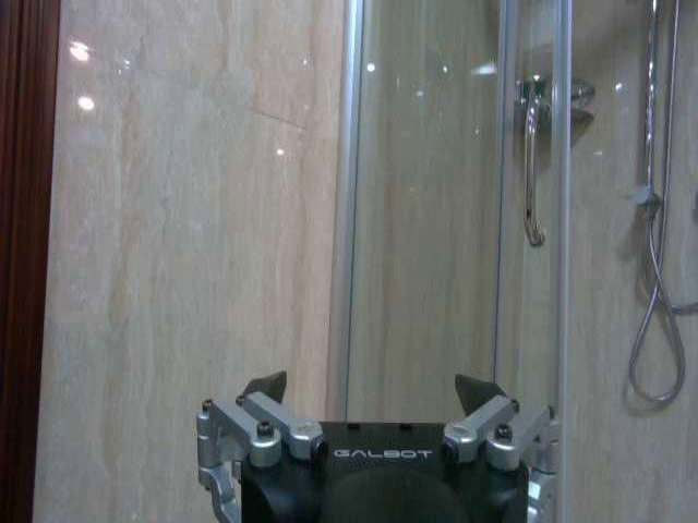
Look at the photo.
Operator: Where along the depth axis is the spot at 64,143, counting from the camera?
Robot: About 20.8in.
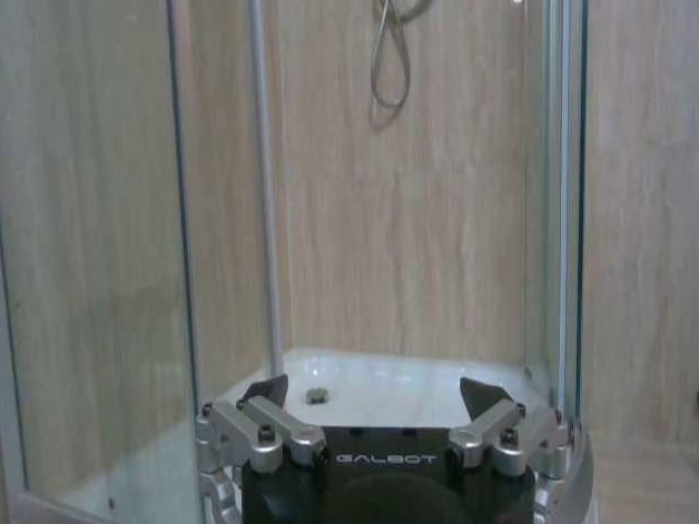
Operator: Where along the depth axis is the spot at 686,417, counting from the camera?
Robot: About 35.7in.
